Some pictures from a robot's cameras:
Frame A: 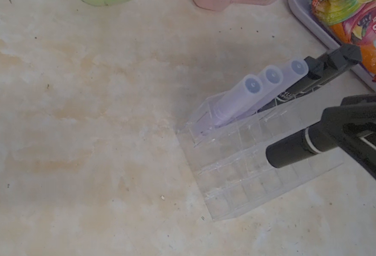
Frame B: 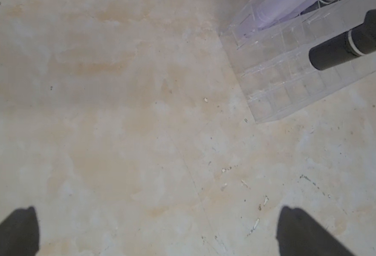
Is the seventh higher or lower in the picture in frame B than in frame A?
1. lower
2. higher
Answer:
2. higher
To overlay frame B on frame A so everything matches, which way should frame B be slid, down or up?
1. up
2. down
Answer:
2. down
